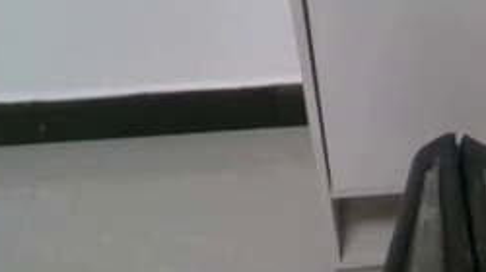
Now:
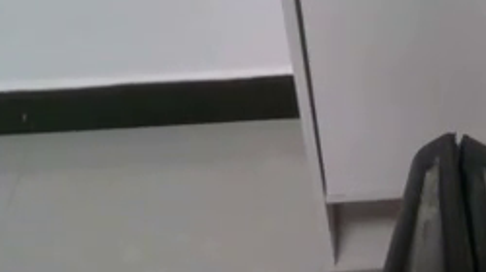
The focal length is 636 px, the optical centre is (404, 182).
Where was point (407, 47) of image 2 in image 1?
[403, 46]
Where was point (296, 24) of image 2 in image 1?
[300, 24]
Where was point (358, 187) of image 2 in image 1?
[363, 183]
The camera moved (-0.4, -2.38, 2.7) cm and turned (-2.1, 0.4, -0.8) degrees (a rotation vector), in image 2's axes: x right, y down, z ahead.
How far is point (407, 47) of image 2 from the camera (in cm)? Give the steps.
Same point in image 1: (403, 46)
Lens distortion: small
Corrected for the turn = (403, 46) rotated by (2.1, -0.4, 0.8) degrees = (401, 21)
Shift in y = 21 − 47 = -26 px
Pixels from centre = 21 − 182 = -161 px
Depth = (focal length × move down − pixels from centre × move ahead) / shift = (636 × (-2.38) − (-161) × 2.7) / (-26) = (-1513.68 − (-434.7)) / (-26) = -1078.98 / (-26) = 41.5 cm
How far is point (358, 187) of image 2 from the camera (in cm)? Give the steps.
Same point in image 1: (363, 183)
Lens distortion: small
Corrected for the turn = (363, 183) rotated by (2.1, -0.4, 0.8) degrees = (359, 159)
Shift in y = 159 − 187 = -28 px
Pixels from centre = 159 − 182 = -23 px
Depth = (focal length × move down − pixels from centre × move ahead) / shift = (636 × (-2.38) − (-23) × 2.7) / (-28) = (-1513.68 − (-62.1)) / (-28) = -1451.58 / (-28) = 51.8 cm
